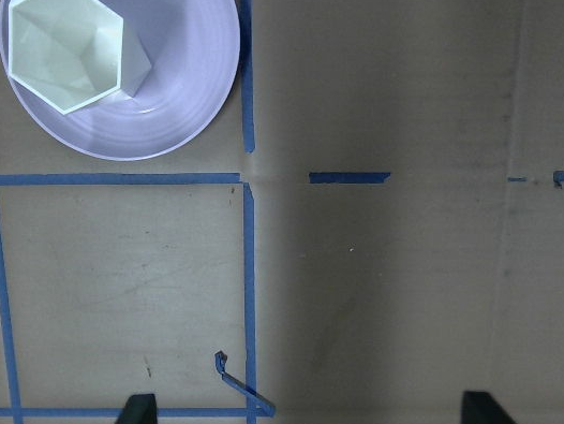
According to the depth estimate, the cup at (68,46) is 40.4 cm from the camera.
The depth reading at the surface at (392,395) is 50.2 cm.
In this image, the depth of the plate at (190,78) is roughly 43.3 cm.
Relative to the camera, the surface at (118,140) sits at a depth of 43.6 cm.
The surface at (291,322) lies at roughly 48.5 cm from the camera.
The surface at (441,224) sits 46.6 cm from the camera.
